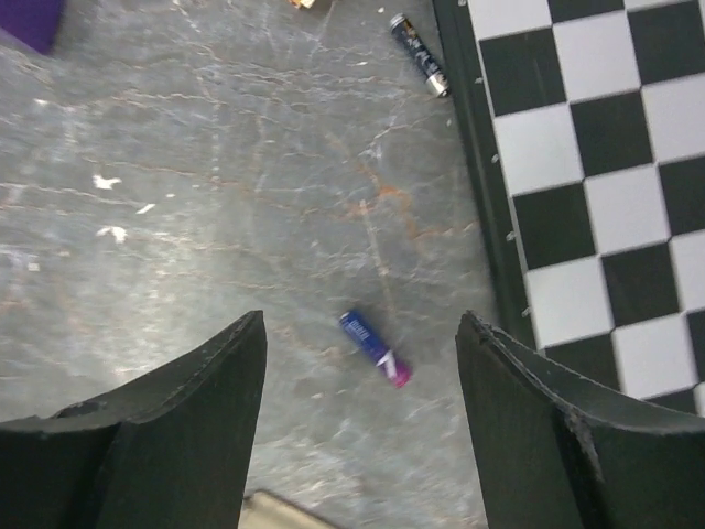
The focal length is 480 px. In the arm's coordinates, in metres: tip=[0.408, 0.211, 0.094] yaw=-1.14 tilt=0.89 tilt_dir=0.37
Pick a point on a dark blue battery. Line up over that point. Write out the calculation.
Dark blue battery: at (373, 347)
Going straight down, the gripper lands at: (351, 301)
Gap right in the image ≈ 0.010 m
Gap up in the image ≈ -0.021 m
Image right, in the arm's axes = (cos(yaw), sin(yaw)) = (cos(-1.14), sin(-1.14)) = (0.418, -0.909)
Image up, in the arm's axes = (-sin(yaw), cos(yaw)) = (0.909, 0.418)
Move = gap right × image right + gap up × image up = 0.010 × (0.418, -0.909) + (-0.021) × (0.909, 0.418) = (-0.015, -0.018) m
Goal = tip + move = (0.408, 0.211) + (-0.015, -0.018) = (0.393, 0.193) m
Length of the move = √((-0.015)² + (-0.018)²) = 0.023 m
Lined up already (within 0.02 m)? 0.023 ≥ 0.02, so no
